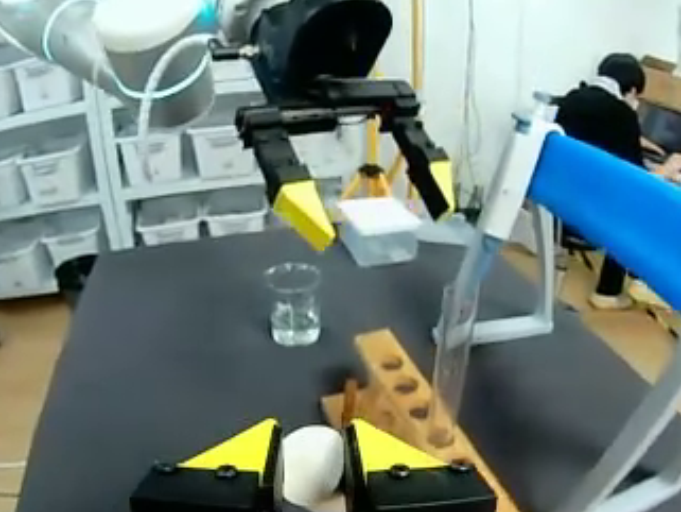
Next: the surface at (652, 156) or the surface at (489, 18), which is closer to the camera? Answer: the surface at (652, 156)
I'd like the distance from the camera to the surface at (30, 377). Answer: approximately 1.4 metres
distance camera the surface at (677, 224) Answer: approximately 0.2 metres
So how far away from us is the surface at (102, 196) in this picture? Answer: approximately 1.8 metres
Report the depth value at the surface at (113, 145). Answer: approximately 1.7 metres
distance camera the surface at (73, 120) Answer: approximately 1.8 metres
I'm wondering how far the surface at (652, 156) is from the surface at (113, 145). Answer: approximately 2.4 metres
